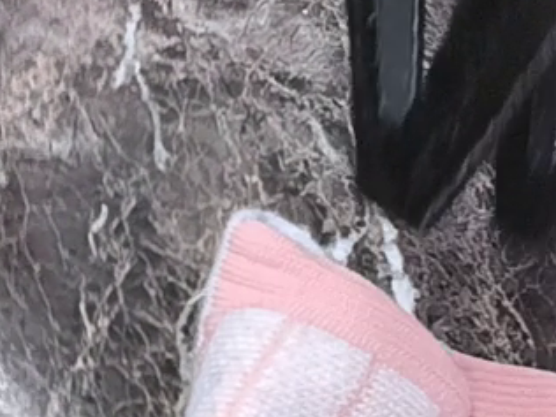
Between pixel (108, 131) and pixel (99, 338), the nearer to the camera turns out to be pixel (99, 338).
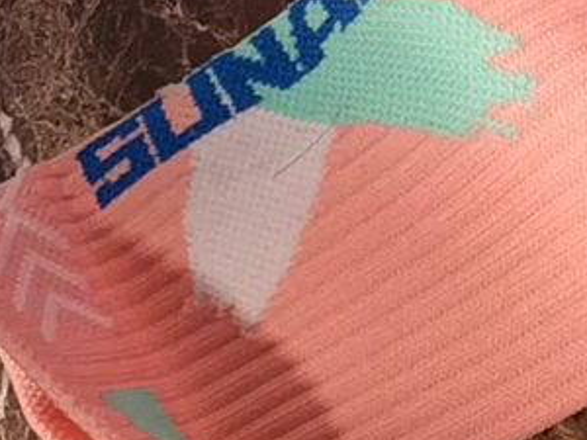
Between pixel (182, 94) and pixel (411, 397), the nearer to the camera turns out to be pixel (411, 397).
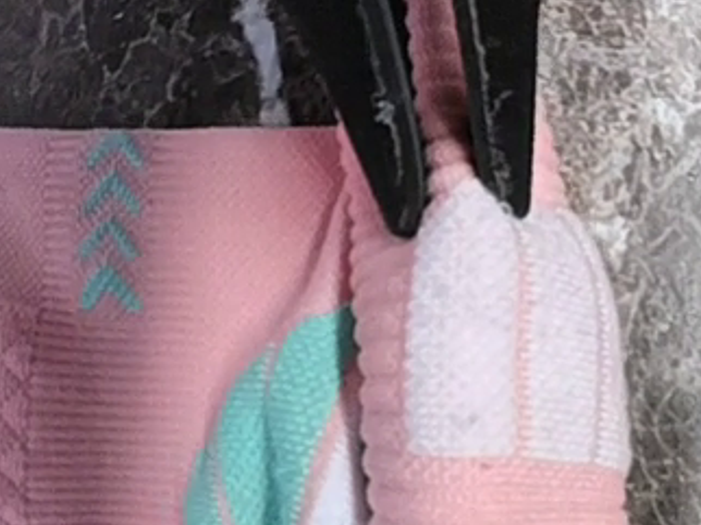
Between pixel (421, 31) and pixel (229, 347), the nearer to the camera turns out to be pixel (421, 31).
